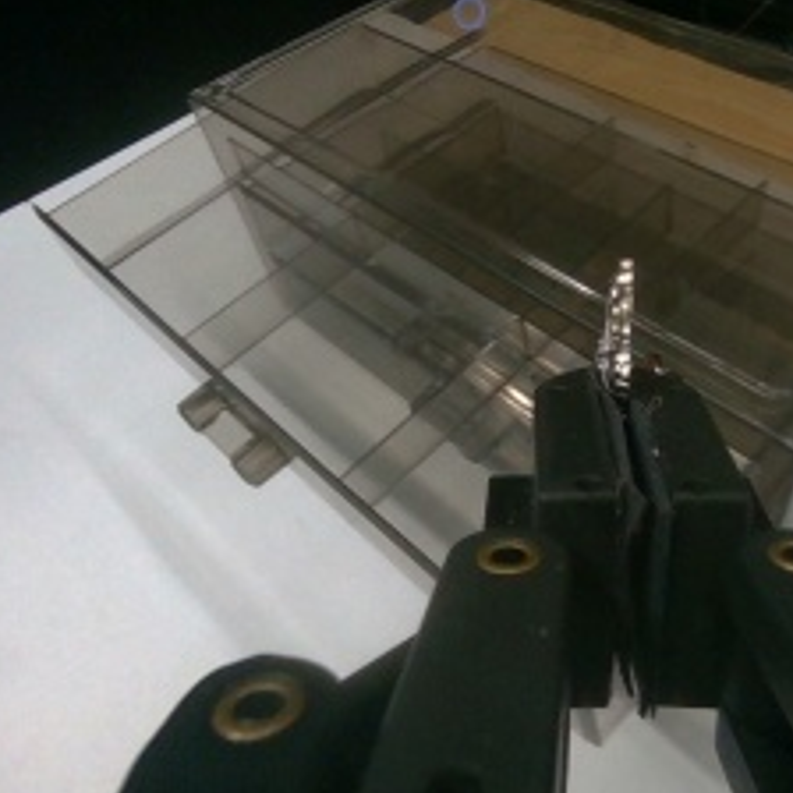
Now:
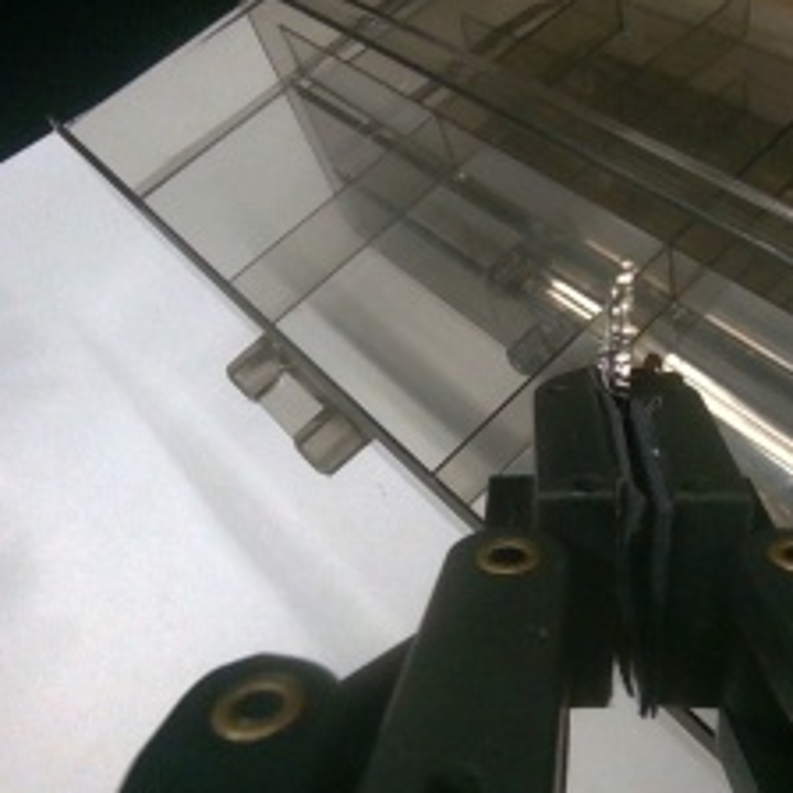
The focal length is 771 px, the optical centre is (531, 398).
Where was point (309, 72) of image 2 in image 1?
[251, 174]
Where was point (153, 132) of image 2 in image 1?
[117, 219]
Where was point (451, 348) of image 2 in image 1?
[366, 403]
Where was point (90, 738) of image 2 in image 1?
[30, 741]
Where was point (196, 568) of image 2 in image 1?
[133, 591]
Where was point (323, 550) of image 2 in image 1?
[249, 573]
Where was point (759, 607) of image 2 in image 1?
on the gripper
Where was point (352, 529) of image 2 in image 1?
[274, 555]
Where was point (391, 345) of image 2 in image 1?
[314, 400]
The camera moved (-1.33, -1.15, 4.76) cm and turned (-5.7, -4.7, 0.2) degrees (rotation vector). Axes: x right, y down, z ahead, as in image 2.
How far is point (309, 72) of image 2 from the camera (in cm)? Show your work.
Same point in image 1: (251, 174)
Lens distortion: small
Without the rotation = (251, 174) rotated by (5.7, 4.7, -0.2) degrees = (312, 96)
Disparity in y = 96 - 72 = 24 px
Pixels from centre = 96 - 398 = -302 px
Depth = (focal length * move down - pixels from centre * move ahead) / disparity = (771 * (-1.15) - (-302) * 4.76) / 24 = (-886.65 - (-1437.52)) / 24 = 550.87 / 24 = 23.0 cm
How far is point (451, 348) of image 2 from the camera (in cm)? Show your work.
Same point in image 1: (366, 403)
Lens distortion: small
Without the rotation = (366, 403) rotated by (5.7, 4.7, -0.2) degrees = (431, 327)
Disparity in y = 327 - 348 = -21 px
Pixels from centre = 327 - 398 = -71 px
Depth = (focal length * move down - pixels from centre * move ahead) / disparity = (771 * (-1.15) - (-71) * 4.76) / (-21) = (-886.65 - (-337.96)) / (-21) = -548.69 / (-21) = 26.1 cm
